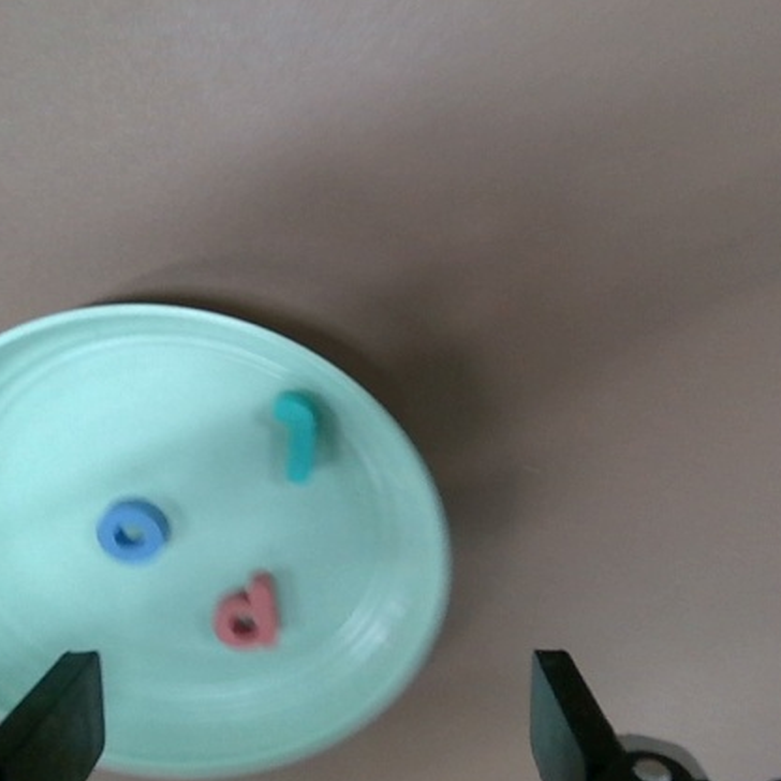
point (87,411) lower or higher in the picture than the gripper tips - Higher.
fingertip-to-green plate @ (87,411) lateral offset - Left 3 inches.
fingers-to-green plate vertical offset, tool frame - Up 2 inches.
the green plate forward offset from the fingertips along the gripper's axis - 4 inches.
